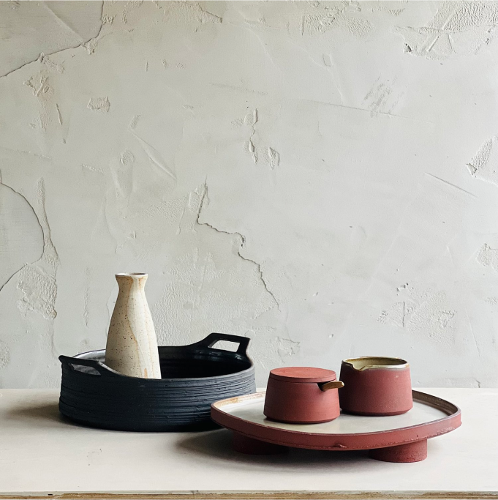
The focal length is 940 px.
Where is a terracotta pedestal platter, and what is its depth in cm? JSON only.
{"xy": [341, 428], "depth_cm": 119.7}
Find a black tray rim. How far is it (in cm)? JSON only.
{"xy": [189, 347], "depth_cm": 152.9}
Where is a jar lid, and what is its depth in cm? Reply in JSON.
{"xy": [303, 374], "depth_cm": 120.7}
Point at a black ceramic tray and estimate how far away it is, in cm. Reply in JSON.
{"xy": [156, 396], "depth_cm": 128.5}
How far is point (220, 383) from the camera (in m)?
1.315
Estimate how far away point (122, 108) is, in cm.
195.8
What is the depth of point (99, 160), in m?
1.955
